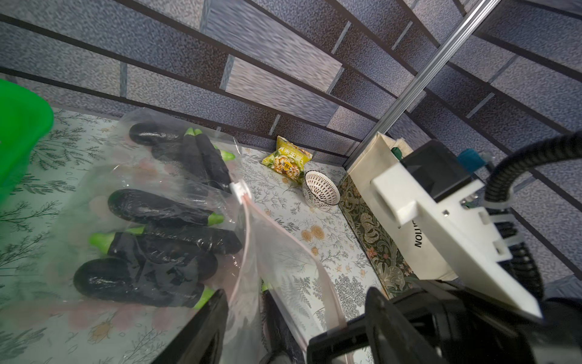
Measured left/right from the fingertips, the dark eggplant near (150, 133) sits 27.1 cm left.
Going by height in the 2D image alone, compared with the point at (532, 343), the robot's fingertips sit higher.
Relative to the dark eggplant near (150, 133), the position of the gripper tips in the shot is lower.
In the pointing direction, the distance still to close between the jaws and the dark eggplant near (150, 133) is 32.0 cm.
